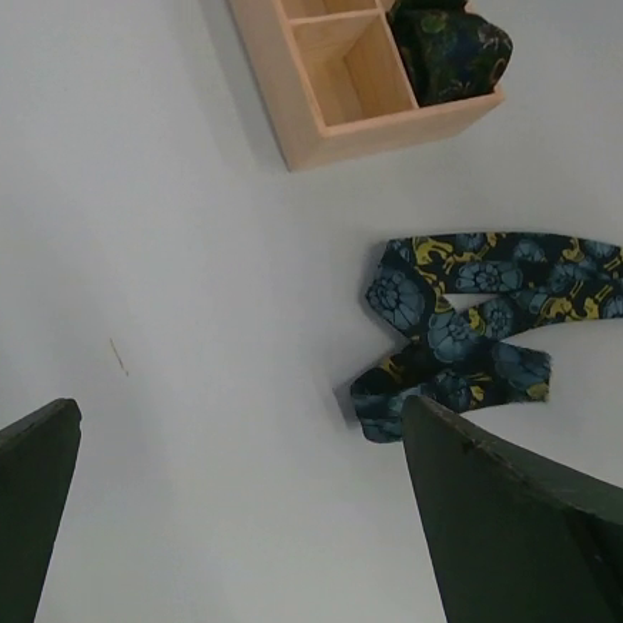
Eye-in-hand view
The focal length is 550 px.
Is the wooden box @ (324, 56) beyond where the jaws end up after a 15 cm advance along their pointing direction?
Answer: Yep.
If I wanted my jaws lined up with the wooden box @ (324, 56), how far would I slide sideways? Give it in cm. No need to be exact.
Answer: Right 7 cm.
